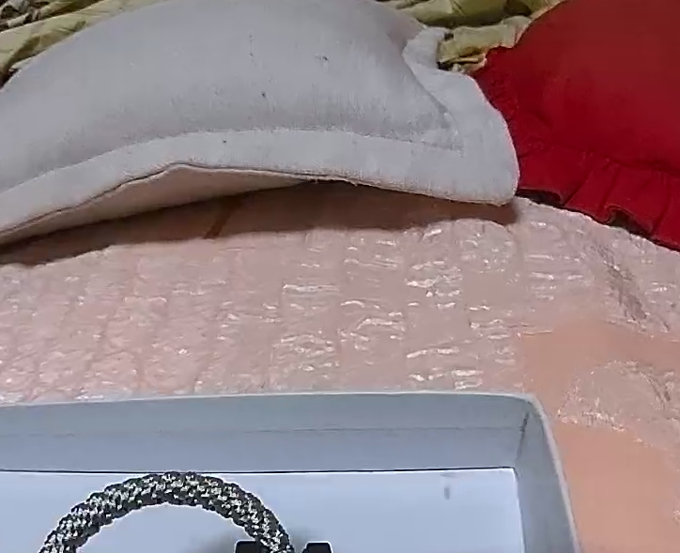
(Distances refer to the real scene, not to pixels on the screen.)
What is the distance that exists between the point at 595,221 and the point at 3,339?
32.0cm

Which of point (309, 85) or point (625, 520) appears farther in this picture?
point (309, 85)

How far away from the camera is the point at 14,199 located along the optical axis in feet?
0.996

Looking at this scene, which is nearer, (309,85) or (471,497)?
(471,497)

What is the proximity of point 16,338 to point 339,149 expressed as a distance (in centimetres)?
19.0

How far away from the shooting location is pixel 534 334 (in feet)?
0.708

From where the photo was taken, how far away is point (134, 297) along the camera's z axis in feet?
0.920

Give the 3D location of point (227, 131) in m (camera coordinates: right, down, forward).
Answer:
(-0.053, -0.073, 0.279)

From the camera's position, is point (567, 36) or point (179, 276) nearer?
point (179, 276)

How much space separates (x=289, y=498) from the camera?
0.567 feet

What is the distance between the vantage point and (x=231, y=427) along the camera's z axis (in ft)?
0.563

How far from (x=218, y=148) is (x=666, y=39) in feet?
0.962

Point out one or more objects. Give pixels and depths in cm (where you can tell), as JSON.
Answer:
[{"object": "silver braided bangle", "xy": [114, 514]}, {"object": "grey pillow", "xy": [190, 123], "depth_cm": 28.2}]

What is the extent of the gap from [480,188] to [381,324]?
0.081m

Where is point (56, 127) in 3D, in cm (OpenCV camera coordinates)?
(-15.8, -9.4, 30.1)

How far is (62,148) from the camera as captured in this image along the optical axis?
0.975 feet

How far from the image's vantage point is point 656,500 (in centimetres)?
15.2

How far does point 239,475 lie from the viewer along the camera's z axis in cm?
18.1
